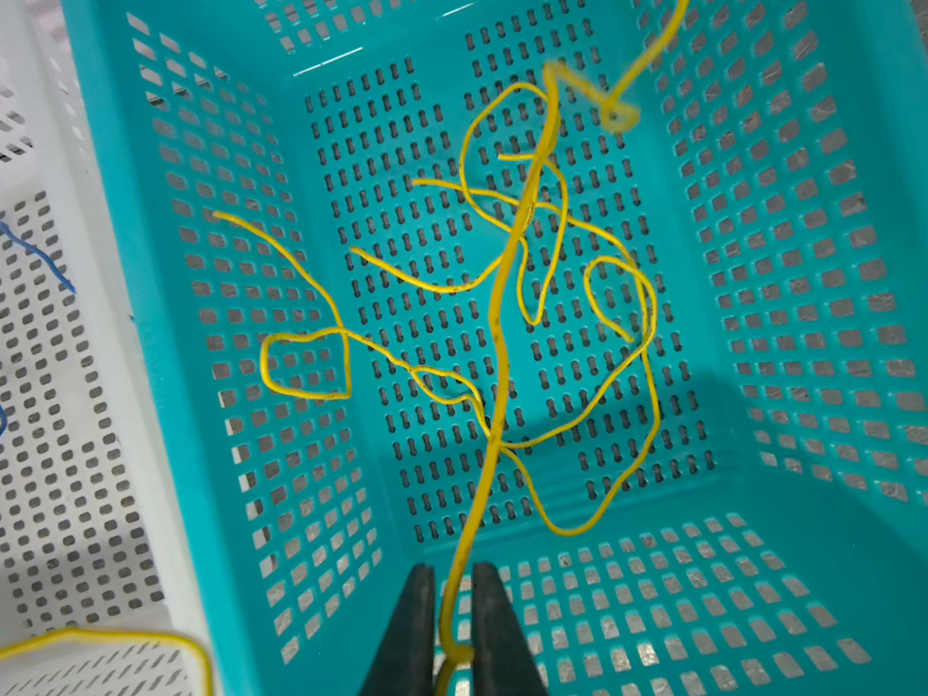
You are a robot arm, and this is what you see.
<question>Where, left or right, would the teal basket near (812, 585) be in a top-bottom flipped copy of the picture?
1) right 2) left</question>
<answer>1) right</answer>
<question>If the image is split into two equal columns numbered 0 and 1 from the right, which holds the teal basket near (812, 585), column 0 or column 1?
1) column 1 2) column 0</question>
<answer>2) column 0</answer>
